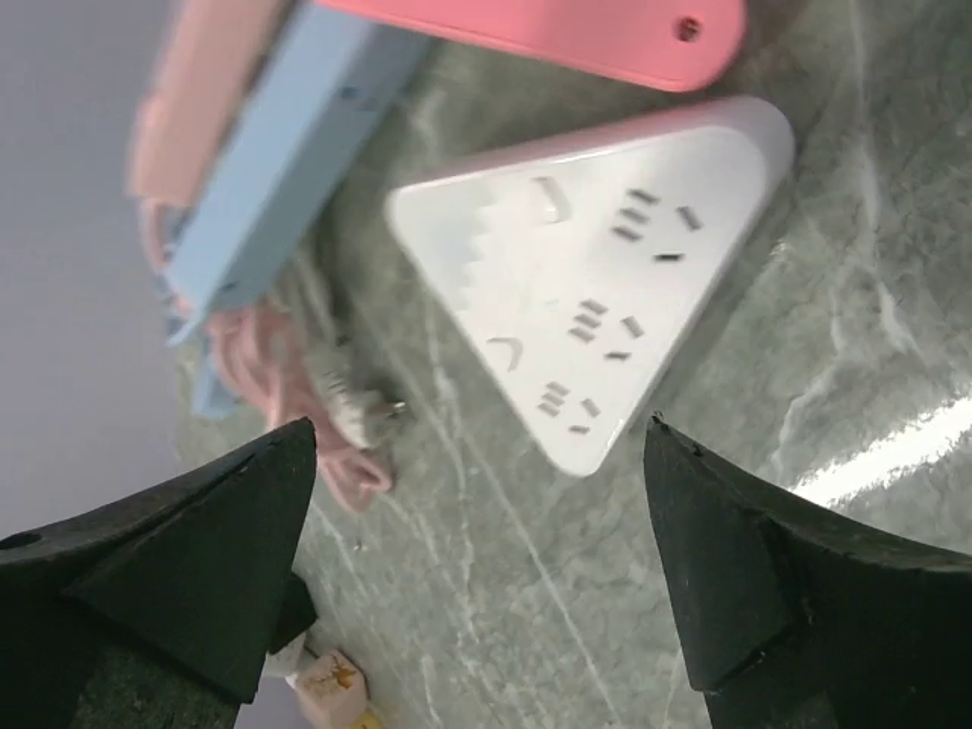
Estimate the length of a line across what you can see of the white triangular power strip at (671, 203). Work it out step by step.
Real span ≈ 13.0 cm
Edges: (472, 346), (787, 121)
Span in the image = √((787 − 472)² + (346 − 121)²) = 387 px
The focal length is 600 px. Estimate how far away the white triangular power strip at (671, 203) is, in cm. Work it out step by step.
Depth = focal length × real span / span in the image = 600 × 13.0 / 387 = 20.2 cm
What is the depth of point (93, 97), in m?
0.363
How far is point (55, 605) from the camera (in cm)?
6.4
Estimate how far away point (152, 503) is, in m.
0.092
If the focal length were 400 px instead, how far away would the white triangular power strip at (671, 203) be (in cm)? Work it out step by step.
Depth = focal length × real span / span in the image = 400 × 13.0 / 387 = 13.4 cm
